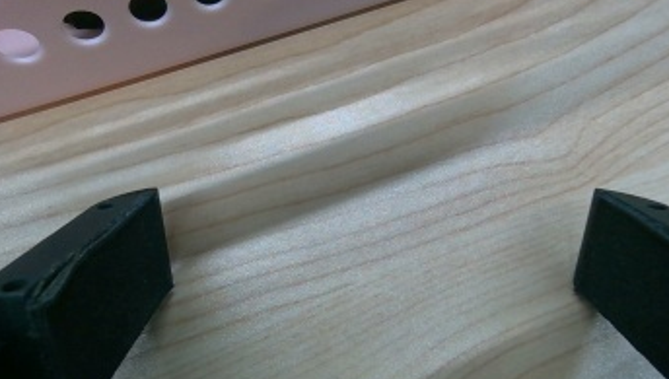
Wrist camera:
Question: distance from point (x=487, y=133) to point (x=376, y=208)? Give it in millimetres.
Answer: Roughly 38 millimetres in a straight line.

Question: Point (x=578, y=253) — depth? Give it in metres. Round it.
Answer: Somewhere near 0.09 metres.

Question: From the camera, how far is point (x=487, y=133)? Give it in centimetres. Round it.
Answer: 11 centimetres.

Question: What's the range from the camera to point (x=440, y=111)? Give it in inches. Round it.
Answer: That's 5 inches.

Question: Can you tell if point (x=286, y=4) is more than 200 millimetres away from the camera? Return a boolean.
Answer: false

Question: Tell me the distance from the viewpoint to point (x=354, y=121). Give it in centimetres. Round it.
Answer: 11 centimetres.

